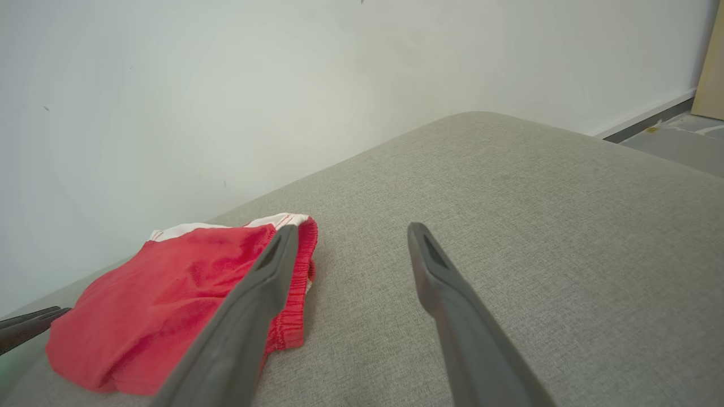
point 531,334 camera range (mm): 147
estimated 3D distance, point 512,226 to point 531,334 (mm): 86
point 308,191 range from camera (mm): 370
